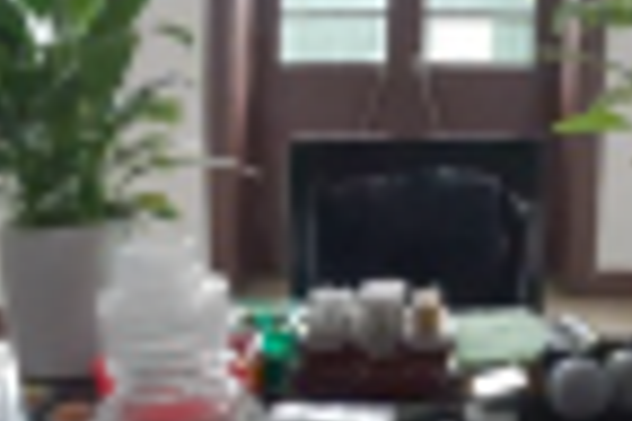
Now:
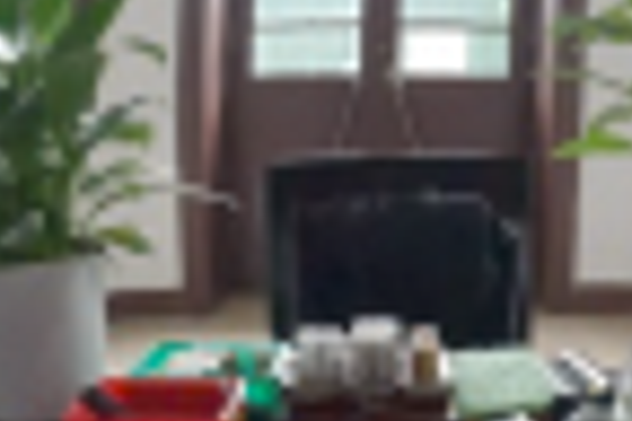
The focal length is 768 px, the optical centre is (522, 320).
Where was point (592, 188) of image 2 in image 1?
[616, 177]
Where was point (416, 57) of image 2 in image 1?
[442, 45]
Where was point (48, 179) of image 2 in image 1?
[84, 151]
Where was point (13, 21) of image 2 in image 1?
[51, 8]
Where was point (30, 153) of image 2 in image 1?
[68, 126]
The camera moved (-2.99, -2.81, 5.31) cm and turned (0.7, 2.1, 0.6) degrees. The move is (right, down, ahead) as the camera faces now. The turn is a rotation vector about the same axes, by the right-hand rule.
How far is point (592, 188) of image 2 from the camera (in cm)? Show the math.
Same point in image 1: (616, 177)
Lens distortion: small
Corrected for the turn = (616, 177) rotated by (-0.7, -2.1, -0.6) degrees = (586, 186)
Parallax in x = 586 − 592 = -6 px, too small to triangulate
Depth ≈ 351.8 cm
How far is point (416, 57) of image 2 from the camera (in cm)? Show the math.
Same point in image 1: (442, 45)
Lens distortion: too large to triangulate
Depth ≈ 357.7 cm
